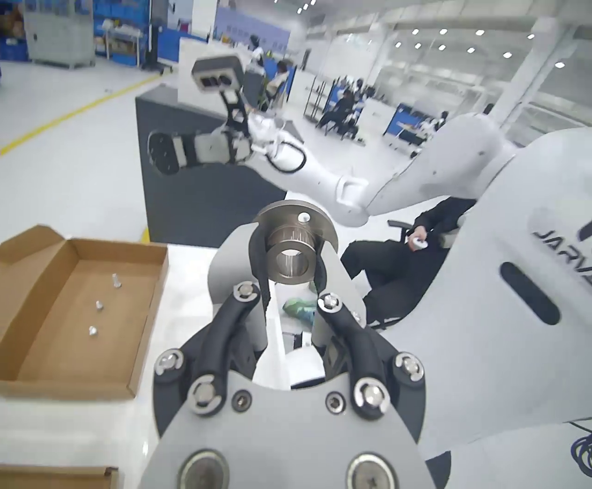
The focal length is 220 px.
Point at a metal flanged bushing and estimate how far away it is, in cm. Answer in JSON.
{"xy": [297, 228], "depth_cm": 13.3}
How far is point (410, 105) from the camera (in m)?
6.14
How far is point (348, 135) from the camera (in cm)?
577.8
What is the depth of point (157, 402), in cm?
6.2
